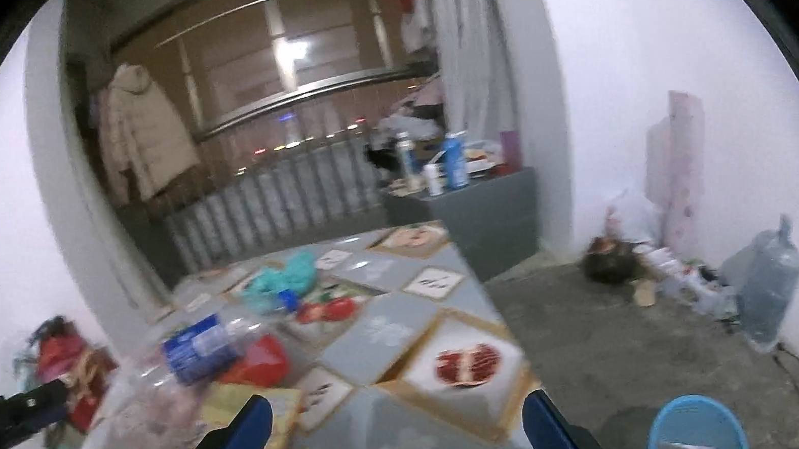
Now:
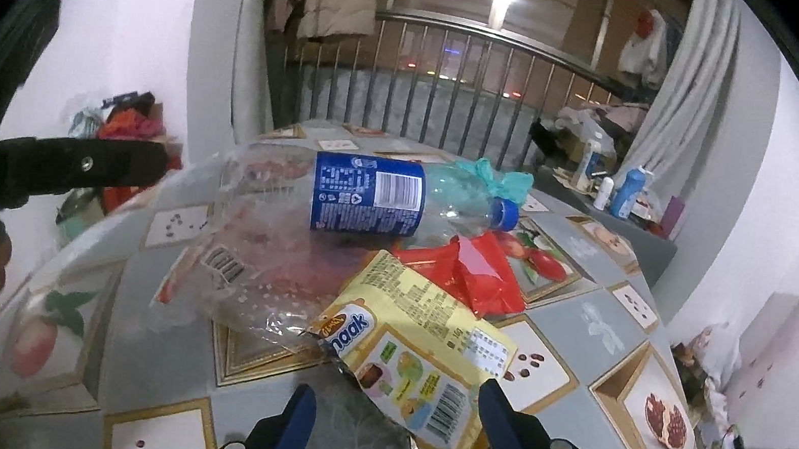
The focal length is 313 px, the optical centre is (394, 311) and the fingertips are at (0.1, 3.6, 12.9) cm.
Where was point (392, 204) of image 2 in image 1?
[212, 349]
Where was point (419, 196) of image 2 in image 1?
[224, 334]
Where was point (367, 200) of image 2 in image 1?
[199, 356]
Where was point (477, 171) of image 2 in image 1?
[263, 283]
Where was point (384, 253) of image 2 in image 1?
[211, 384]
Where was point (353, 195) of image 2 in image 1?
[191, 358]
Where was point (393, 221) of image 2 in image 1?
[219, 358]
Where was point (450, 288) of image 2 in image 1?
[250, 382]
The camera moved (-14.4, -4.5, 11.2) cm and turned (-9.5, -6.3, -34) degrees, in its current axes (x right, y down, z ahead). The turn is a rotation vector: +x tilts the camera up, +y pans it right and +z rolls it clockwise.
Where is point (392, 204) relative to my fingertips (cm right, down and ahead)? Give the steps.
In image 1: (212, 349)
Lens distortion: too large to triangulate
Depth: about 20.5 cm
Right of the camera: about -0.1 cm
Down from the camera: about -7.3 cm
Offset = (right, down, depth) - fingertips = (-0.1, -7.3, 20.5) - (0.1, 3.6, 12.9) = (-0.2, -10.9, 7.6) cm
Between the fingers? no
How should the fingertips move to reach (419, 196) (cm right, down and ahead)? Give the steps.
In image 1: (224, 334)
Lens distortion: too large to triangulate
Depth: about 20.7 cm
Right of the camera: about 1.7 cm
Down from the camera: about -8.0 cm
Offset = (right, down, depth) - fingertips = (1.7, -8.0, 20.7) - (0.1, 3.6, 12.9) = (1.6, -11.6, 7.8) cm
Between the fingers? no
